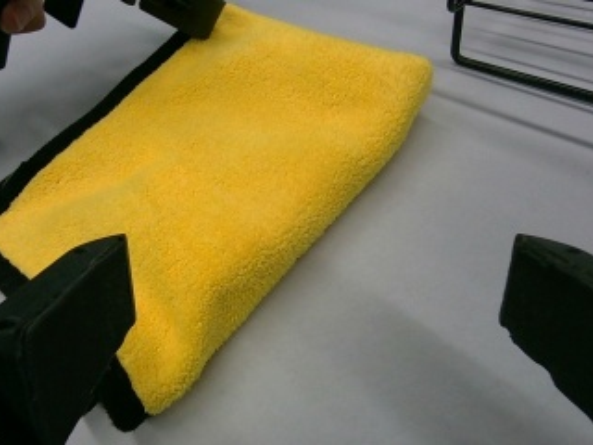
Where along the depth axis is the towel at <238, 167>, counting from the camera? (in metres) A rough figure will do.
0.17 m

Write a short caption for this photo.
Folded yellow towel between gripper jaws

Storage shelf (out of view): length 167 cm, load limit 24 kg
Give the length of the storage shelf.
167 cm

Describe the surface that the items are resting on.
A smooth, pale grey surface

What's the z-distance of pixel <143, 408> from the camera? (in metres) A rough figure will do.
0.13 m

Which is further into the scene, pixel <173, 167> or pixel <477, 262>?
Pixel <173, 167>

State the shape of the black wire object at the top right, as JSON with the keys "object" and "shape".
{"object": "black wire object", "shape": "thin bars with a rounded corner"}

